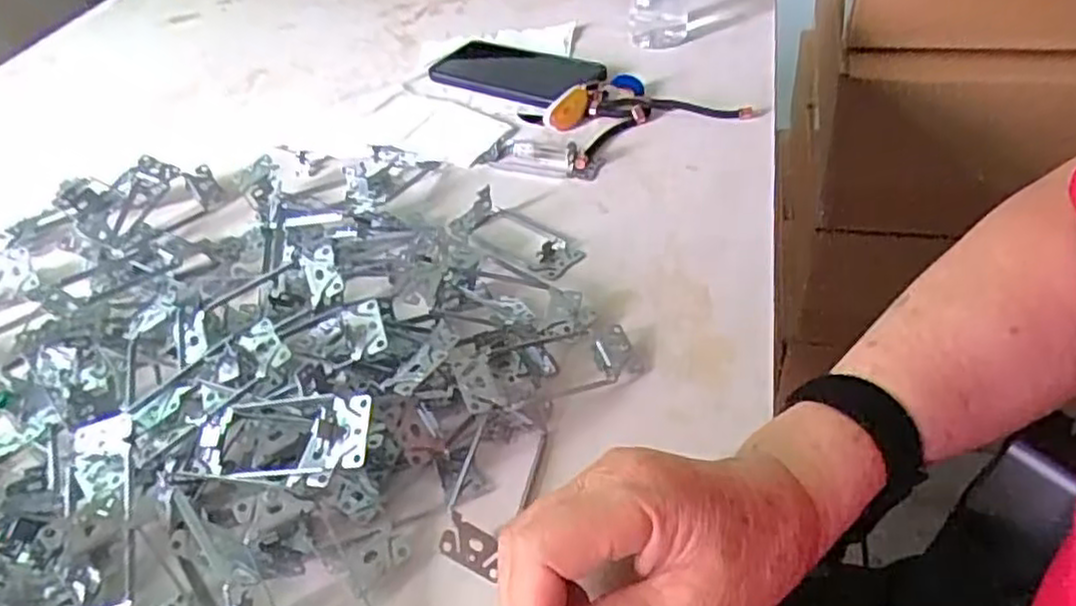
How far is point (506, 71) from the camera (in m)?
0.699
